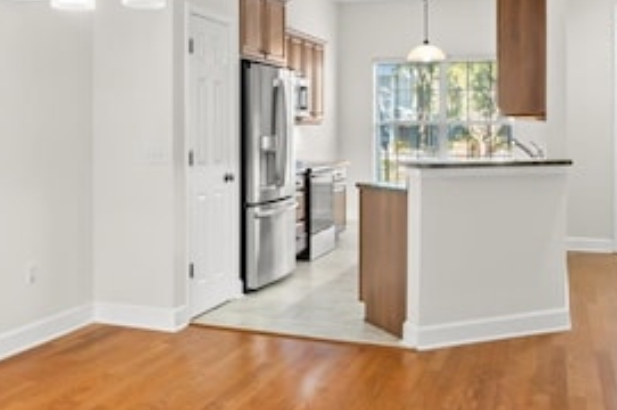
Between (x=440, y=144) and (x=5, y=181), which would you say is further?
(x=440, y=144)

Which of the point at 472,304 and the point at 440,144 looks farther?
the point at 440,144

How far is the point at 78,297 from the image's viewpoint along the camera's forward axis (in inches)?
187

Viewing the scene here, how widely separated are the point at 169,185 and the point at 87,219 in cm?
62

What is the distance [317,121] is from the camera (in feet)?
29.5

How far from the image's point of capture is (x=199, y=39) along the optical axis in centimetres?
494

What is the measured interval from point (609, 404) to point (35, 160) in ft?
10.8

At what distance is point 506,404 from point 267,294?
246 centimetres

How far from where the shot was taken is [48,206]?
4412mm

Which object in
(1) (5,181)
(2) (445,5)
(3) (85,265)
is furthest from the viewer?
(2) (445,5)

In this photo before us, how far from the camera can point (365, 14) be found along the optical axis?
9809 millimetres

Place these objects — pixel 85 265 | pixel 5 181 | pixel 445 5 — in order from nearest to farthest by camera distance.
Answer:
1. pixel 5 181
2. pixel 85 265
3. pixel 445 5

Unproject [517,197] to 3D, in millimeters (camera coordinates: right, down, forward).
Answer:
(1253, -64, 4652)

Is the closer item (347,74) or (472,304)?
(472,304)

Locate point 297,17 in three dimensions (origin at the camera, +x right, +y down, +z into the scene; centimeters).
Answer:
(-15, -218, 842)

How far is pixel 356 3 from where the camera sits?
32.2 ft

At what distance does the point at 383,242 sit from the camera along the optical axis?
4.85 m

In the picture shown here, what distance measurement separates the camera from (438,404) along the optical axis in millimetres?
3630

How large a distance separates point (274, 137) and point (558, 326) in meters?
2.54

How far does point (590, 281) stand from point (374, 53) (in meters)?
4.41

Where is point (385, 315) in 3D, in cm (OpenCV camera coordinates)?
(47, 68, 484)

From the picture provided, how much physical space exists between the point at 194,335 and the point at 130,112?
1.47 m

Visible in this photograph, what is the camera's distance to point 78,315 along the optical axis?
475cm
